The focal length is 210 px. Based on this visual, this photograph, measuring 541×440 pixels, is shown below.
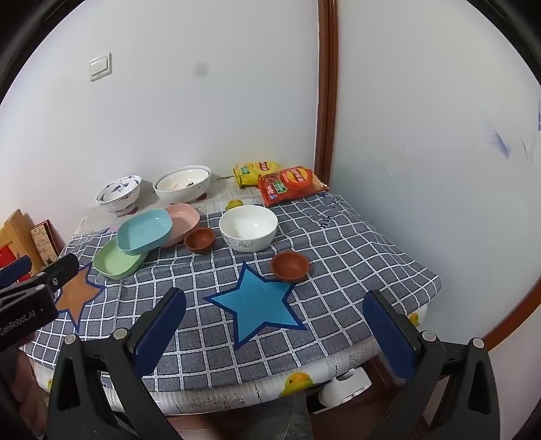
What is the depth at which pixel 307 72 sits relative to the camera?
0.610 metres

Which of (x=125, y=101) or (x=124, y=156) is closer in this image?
(x=125, y=101)

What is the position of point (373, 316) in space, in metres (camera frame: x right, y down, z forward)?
(0.053, 0.046, 0.096)

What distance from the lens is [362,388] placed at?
0.497 meters

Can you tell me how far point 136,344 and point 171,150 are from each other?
730mm

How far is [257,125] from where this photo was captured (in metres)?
0.688

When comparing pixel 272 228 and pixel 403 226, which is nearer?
pixel 272 228

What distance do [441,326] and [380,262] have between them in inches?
11.94

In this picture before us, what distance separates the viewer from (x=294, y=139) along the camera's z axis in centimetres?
76.5

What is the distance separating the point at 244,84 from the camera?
583mm

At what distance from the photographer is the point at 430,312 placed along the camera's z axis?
435mm

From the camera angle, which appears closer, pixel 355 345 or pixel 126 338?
pixel 126 338

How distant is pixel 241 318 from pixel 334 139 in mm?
717

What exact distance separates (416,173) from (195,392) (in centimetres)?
64.3

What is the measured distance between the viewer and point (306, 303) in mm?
339

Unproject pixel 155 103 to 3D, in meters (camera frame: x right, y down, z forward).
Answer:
(-0.398, -0.426, 0.515)

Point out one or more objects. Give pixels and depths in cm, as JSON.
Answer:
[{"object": "white bowl", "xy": [249, 232], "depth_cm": 47.1}, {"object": "blue star", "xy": [258, 305], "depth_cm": 33.8}, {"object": "small brown bowl", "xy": [290, 266], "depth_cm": 39.9}]

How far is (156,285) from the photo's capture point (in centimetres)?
35.8
